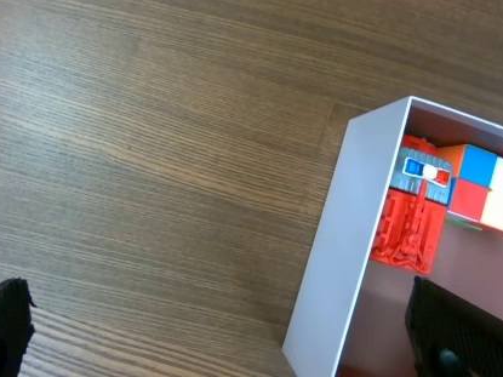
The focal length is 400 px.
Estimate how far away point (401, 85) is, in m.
0.326
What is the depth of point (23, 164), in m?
0.299
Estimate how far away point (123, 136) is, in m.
0.306
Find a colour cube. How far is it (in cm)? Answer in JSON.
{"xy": [489, 177], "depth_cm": 27.0}
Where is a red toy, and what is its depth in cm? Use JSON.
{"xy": [407, 236], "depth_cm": 24.6}
